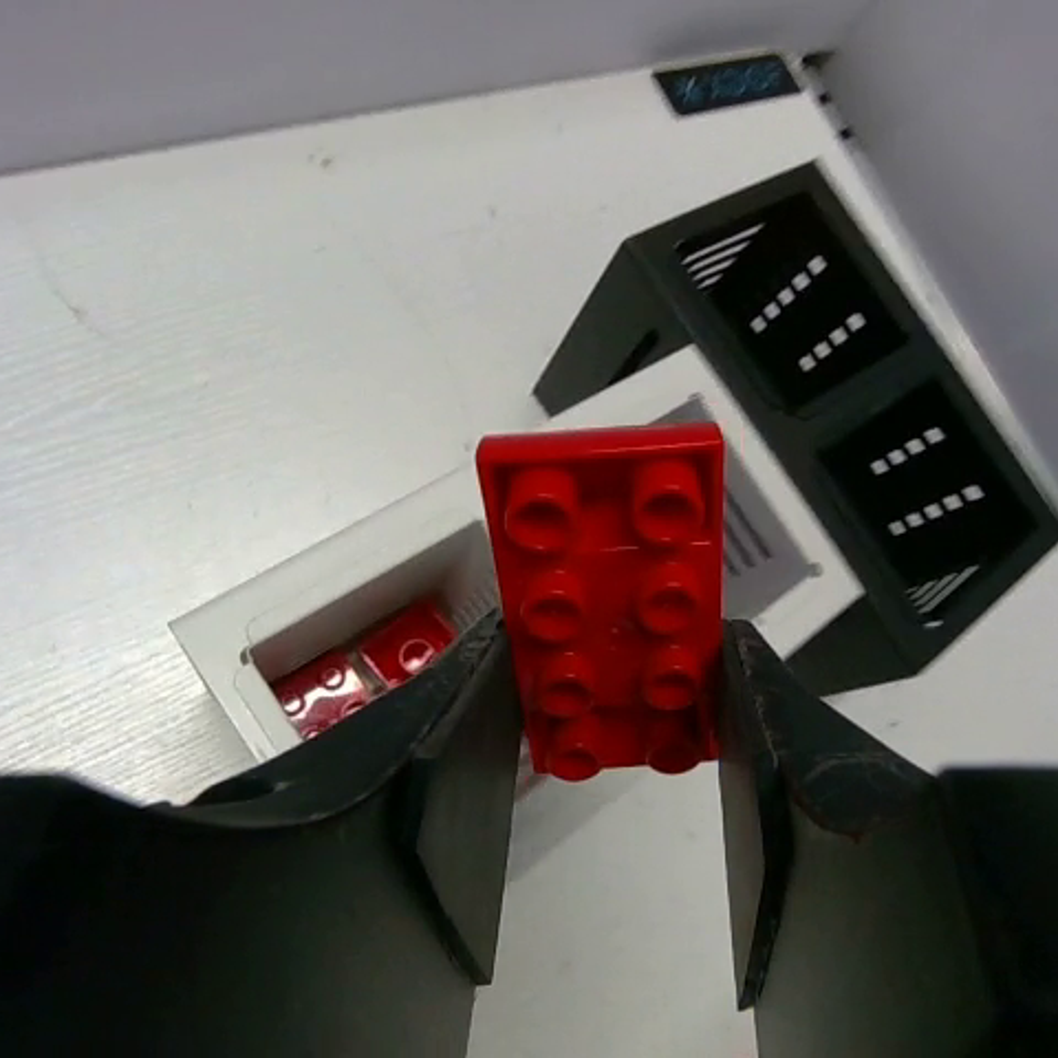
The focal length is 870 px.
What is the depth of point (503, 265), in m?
0.439
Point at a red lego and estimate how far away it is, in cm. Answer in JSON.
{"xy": [605, 516], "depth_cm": 12.4}
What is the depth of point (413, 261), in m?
0.420
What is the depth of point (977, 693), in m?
0.478
